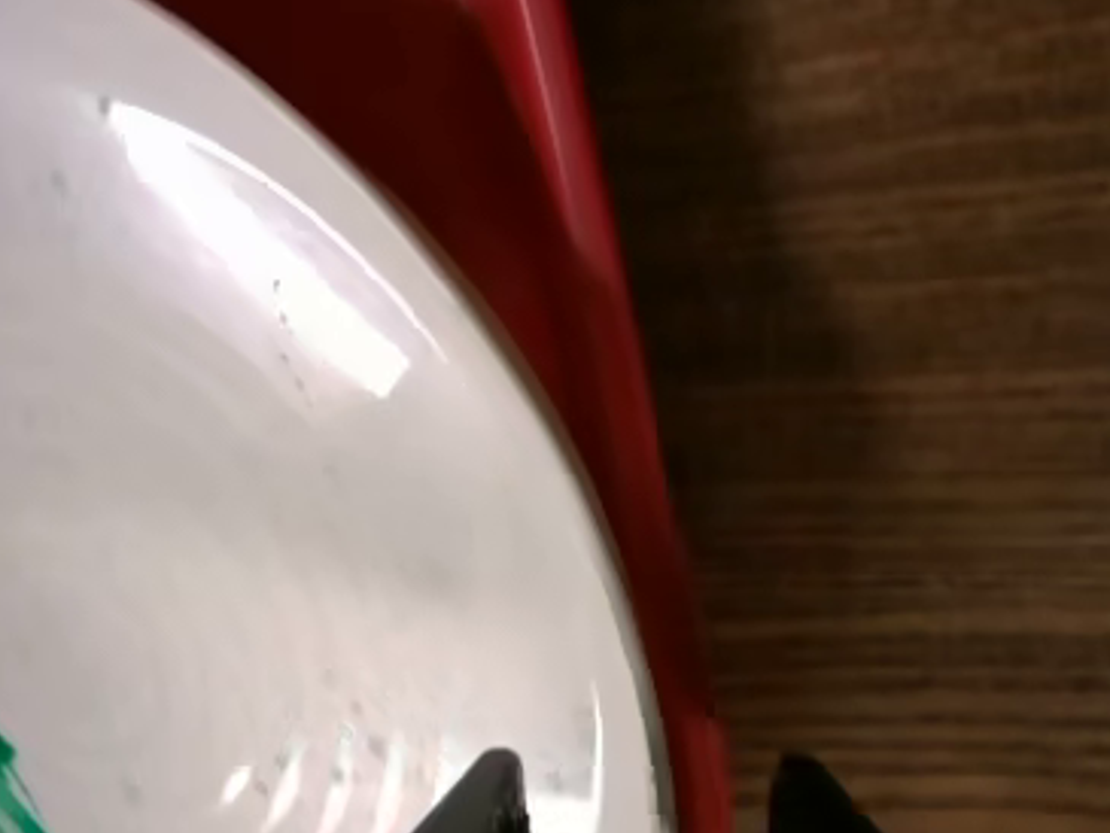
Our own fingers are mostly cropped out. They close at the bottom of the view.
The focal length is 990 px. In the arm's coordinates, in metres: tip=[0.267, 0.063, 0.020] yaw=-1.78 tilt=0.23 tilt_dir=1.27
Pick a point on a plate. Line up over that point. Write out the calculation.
Plate: at (141, 500)
Spot straight below the gripper: (708, 612)
Gap right in the picture ≈ -0.074 m
Gap up in the picture ≈ 0.011 m
Picture right, in the arm's axes = (cos(yaw), sin(yaw)) = (cos(-1.78), sin(-1.78)) = (-0.208, -0.978)
Picture up, in the arm's axes = (-sin(yaw), cos(yaw)) = (0.978, -0.208)
Move = gap right × picture right + gap up × picture up = -0.074 × (-0.208, -0.978) + 0.011 × (0.978, -0.208) = (0.026, 0.070) m
Target = tip + move = (0.267, 0.063) + (0.026, 0.070) = (0.293, 0.133) m
Length of the move = √(0.026² + 0.070²) = 0.075 m
Lined up to begin with (within 0.02 m)? 0.075 ≥ 0.02, so no
